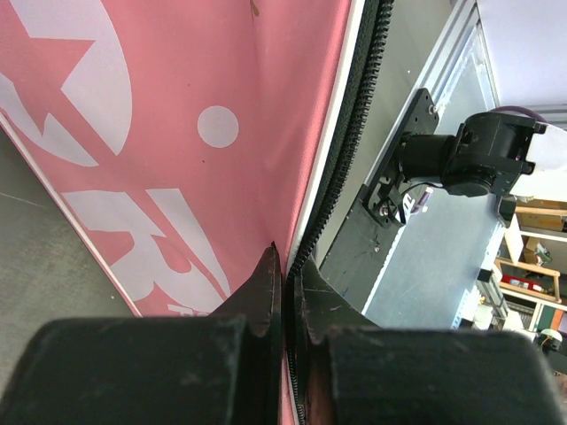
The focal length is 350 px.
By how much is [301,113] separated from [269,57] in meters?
0.04

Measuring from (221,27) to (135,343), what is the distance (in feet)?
0.50

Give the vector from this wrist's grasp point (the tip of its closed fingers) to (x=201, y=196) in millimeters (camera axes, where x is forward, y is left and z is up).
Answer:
(37, 47, 28)

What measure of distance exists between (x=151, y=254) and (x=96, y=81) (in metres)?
0.11

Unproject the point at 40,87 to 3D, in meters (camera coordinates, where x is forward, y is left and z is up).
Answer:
(0.179, 0.130, 0.066)

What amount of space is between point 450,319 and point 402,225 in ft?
1.17

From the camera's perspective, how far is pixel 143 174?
0.20 metres

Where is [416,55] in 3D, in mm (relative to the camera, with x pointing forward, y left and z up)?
(469, -176, 216)

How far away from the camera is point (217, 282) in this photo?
8.01 inches

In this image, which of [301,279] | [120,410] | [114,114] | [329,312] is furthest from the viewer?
[114,114]

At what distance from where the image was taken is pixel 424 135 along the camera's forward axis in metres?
0.45

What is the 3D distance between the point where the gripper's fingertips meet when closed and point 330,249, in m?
0.27

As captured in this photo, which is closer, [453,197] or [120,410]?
[120,410]

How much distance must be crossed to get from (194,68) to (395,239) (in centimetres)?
41.4

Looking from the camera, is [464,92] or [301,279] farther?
[464,92]

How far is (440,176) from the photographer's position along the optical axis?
1.368ft

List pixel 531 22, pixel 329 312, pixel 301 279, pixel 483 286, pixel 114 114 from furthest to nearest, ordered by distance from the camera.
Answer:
pixel 483 286
pixel 531 22
pixel 114 114
pixel 301 279
pixel 329 312

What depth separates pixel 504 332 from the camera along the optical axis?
0.03 metres

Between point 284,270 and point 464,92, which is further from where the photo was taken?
point 464,92

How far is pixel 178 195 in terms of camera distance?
0.638 feet

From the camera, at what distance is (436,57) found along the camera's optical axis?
1.658ft

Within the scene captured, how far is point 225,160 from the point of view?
168mm

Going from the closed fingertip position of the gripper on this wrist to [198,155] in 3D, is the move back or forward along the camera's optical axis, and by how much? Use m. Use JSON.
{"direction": "forward", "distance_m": 0.028}

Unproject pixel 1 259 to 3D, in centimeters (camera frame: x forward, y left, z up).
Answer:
(19.9, 16.7, -2.7)

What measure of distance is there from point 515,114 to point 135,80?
0.37m

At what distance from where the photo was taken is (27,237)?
0.21 meters

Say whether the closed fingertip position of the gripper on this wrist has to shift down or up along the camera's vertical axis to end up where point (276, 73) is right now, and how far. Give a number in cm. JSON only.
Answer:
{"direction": "up", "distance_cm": 7.1}
